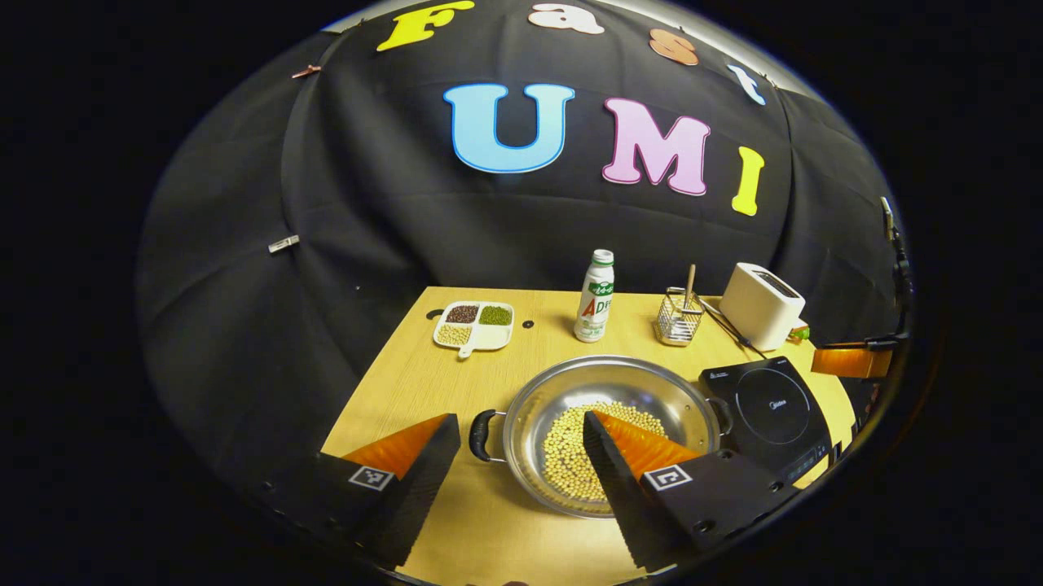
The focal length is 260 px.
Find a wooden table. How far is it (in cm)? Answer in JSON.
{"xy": [424, 358], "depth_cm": 45.4}
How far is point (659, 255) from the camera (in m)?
0.751
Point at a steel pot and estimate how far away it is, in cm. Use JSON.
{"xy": [607, 385], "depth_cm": 35.8}
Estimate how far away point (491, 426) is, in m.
0.333
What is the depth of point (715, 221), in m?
0.685
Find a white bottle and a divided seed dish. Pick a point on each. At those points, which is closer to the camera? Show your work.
White bottle: pixel (595, 297), depth ≈ 45.6 cm
Divided seed dish: pixel (474, 323), depth ≈ 52.9 cm
Comparison: 45.6 < 52.9
Closer: white bottle
